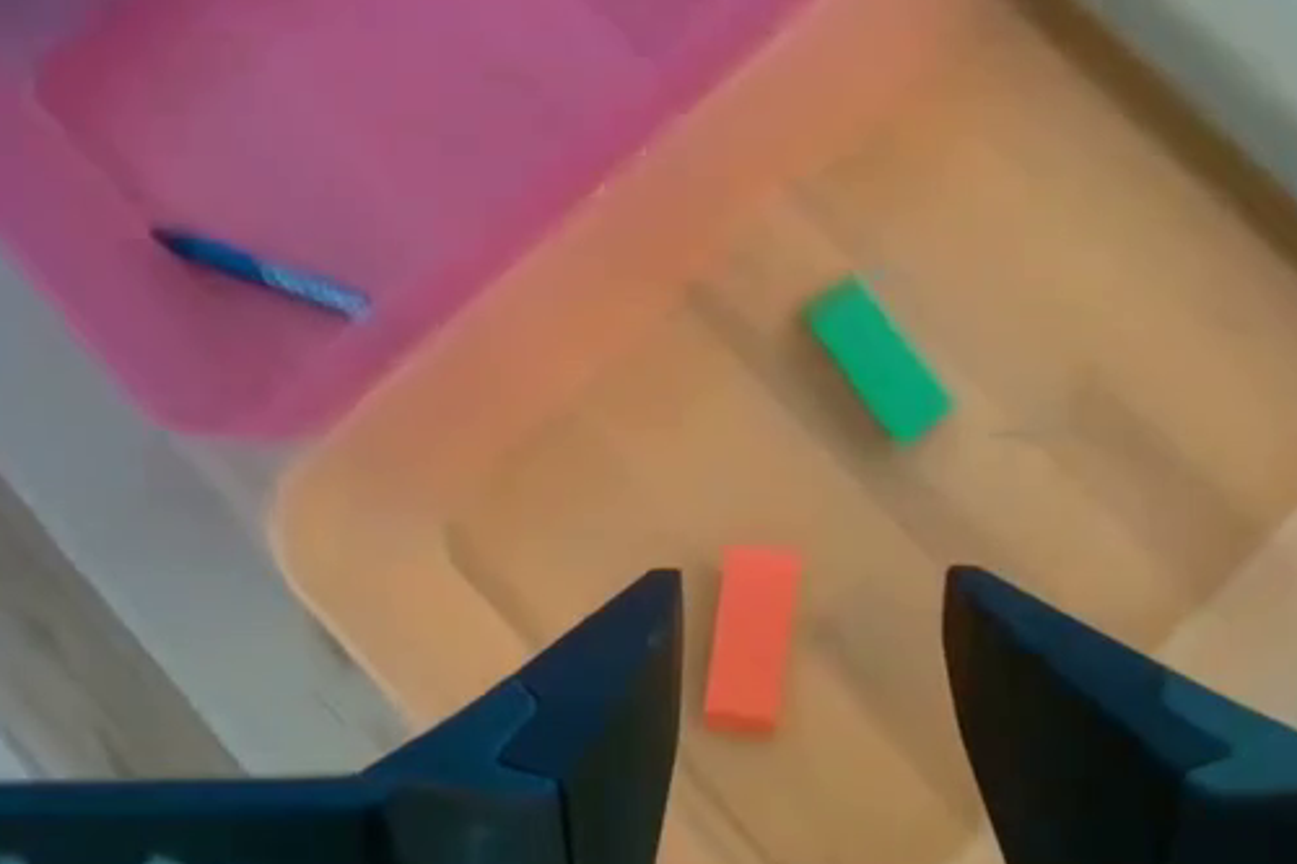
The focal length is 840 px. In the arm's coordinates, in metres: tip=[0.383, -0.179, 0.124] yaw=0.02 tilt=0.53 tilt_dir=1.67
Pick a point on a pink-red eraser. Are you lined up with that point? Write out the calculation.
Pink-red eraser: at (750, 636)
Spot straight below the gripper: (803, 604)
Error right in the image ≈ -0.014 m
Error up in the image ≈ -0.009 m
Image right, in the arm's axes = (cos(yaw), sin(yaw)) = (cos(0.02), sin(0.02)) = (1.000, 0.020)
Image up, in the arm's axes = (-sin(yaw), cos(yaw)) = (-0.020, 1.000)
Move = error right × image right + error up × image up = -0.014 × (1.000, 0.020) + (-0.009) × (-0.020, 1.000) = (-0.014, -0.009) m
Target = tip + move = (0.383, -0.179) + (-0.014, -0.009) = (0.369, -0.188) m
Distance to move = √((-0.014)² + (-0.009)²) = 0.017 m
Lined up (within 0.02 m)? 0.017 < 0.02, so yes
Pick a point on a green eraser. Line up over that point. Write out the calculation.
Green eraser: at (880, 359)
Spot straight below the gripper: (803, 604)
Error right in the image ≈ 0.022 m
Error up in the image ≈ 0.068 m
Image right, in the arm's axes = (cos(yaw), sin(yaw)) = (cos(0.02), sin(0.02)) = (1.000, 0.020)
Image up, in the arm's axes = (-sin(yaw), cos(yaw)) = (-0.020, 1.000)
Move = error right × image right + error up × image up = 0.022 × (1.000, 0.020) + 0.068 × (-0.020, 1.000) = (0.021, 0.068) m
Target = tip + move = (0.383, -0.179) + (0.021, 0.068) = (0.404, -0.111) m
Distance to move = √(0.021² + 0.068²) = 0.071 m
Lined up before the move (within 0.02 m)? 0.071 ≥ 0.02, so no
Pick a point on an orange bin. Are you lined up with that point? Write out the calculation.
Orange bin: at (1119, 483)
Spot straight below the gripper: (803, 604)
Error right in the image ≈ 0.091 m
Error up in the image ≈ 0.033 m
Image right, in the arm's axes = (cos(yaw), sin(yaw)) = (cos(0.02), sin(0.02)) = (1.000, 0.020)
Image up, in the arm's axes = (-sin(yaw), cos(yaw)) = (-0.020, 1.000)
Move = error right × image right + error up × image up = 0.091 × (1.000, 0.020) + 0.033 × (-0.020, 1.000) = (0.090, 0.035) m
Target = tip + move = (0.383, -0.179) + (0.090, 0.035) = (0.473, -0.144) m
Distance to move = √(0.090² + 0.035²) = 0.097 m
Lined up (within 0.02 m)? 0.097 ≥ 0.02, so no
